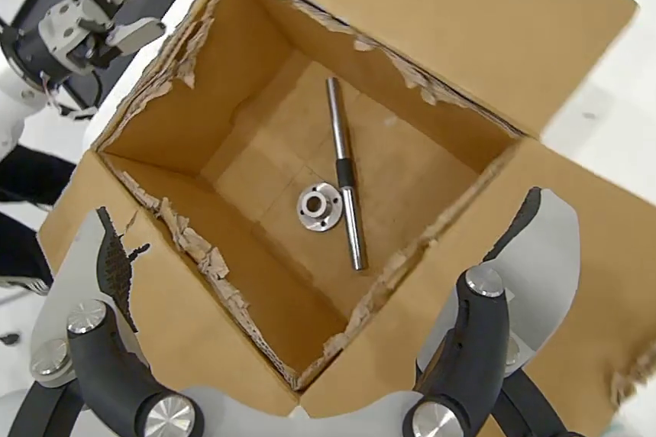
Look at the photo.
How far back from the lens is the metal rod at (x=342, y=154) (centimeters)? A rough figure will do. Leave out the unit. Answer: 41
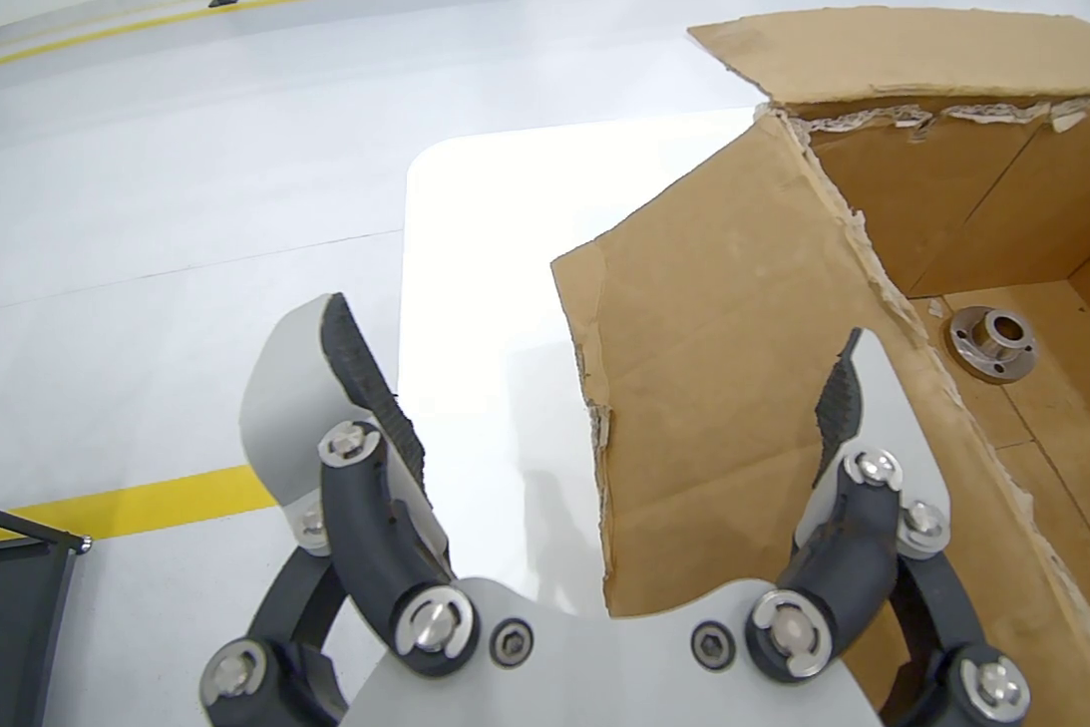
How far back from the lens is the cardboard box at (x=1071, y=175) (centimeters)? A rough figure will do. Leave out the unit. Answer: 26
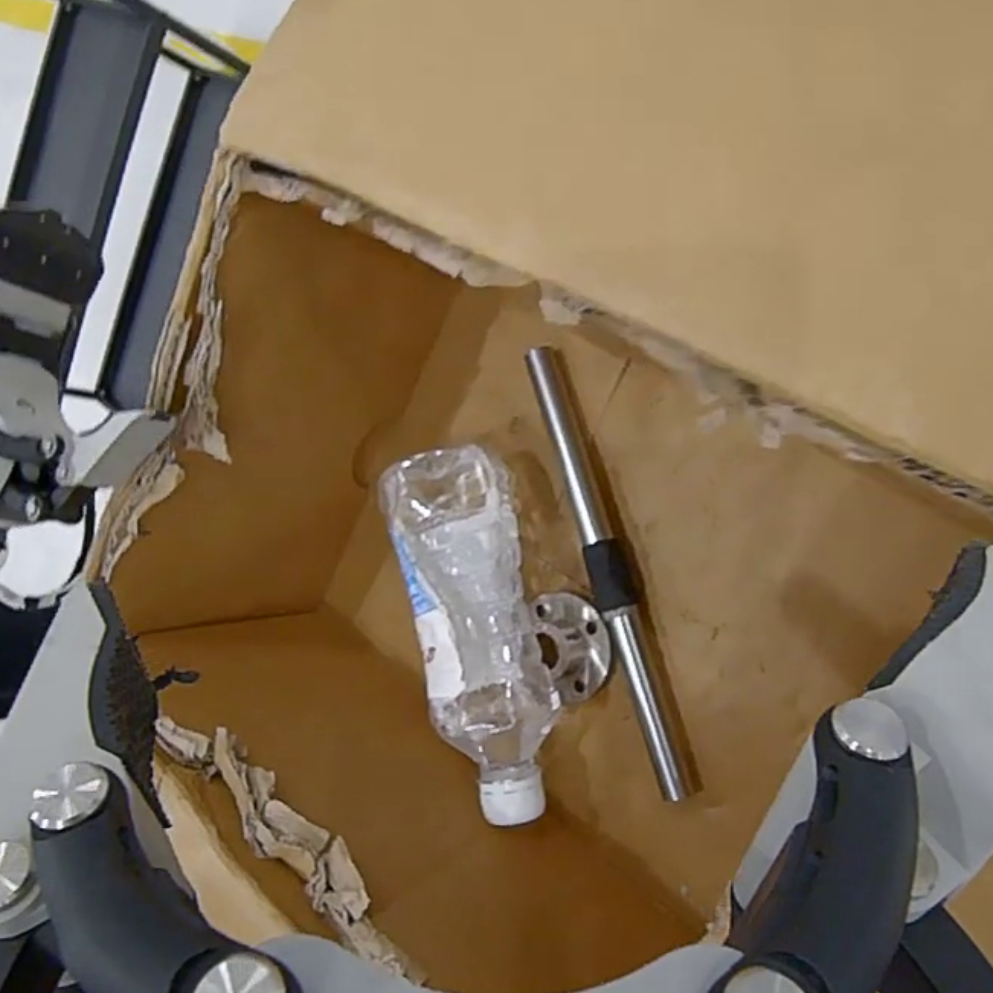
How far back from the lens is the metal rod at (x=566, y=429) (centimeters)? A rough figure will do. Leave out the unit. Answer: 35
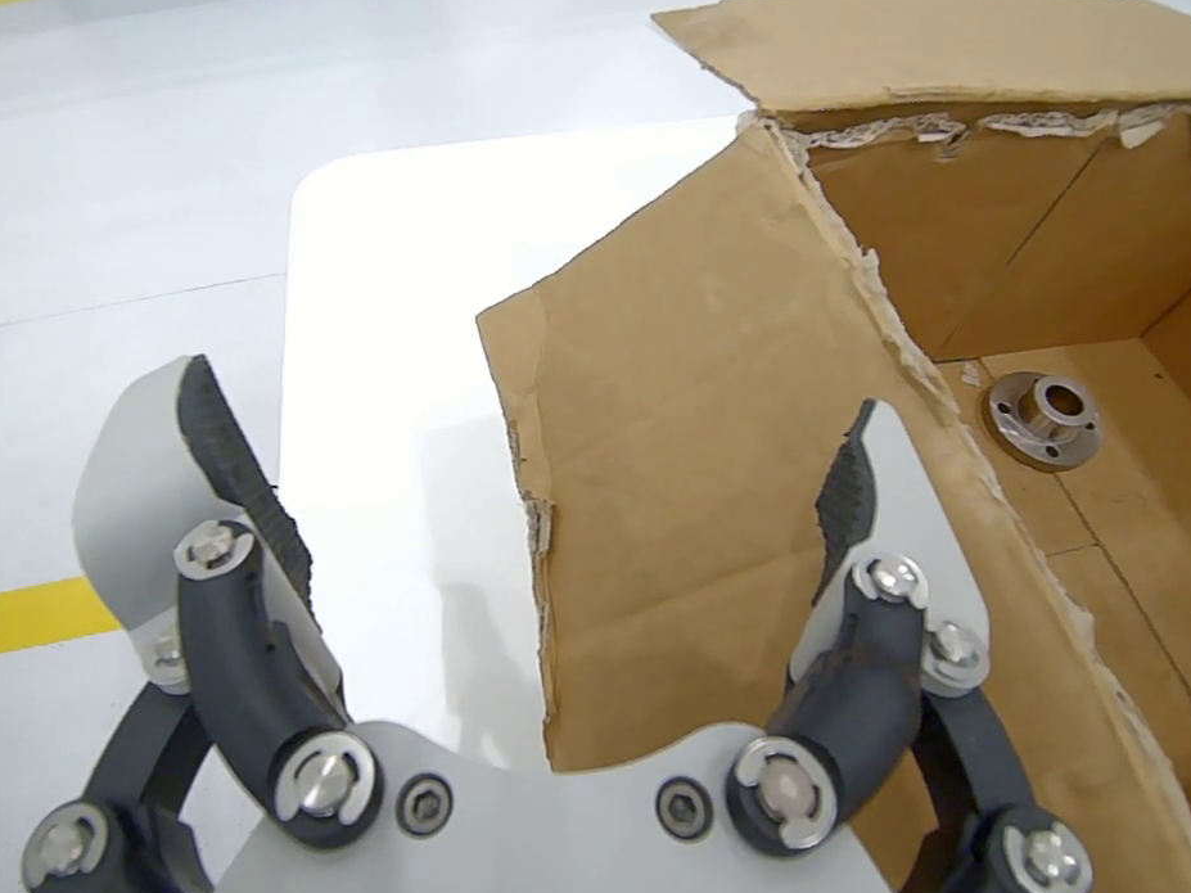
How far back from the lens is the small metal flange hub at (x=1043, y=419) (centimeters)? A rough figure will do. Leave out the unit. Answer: 30
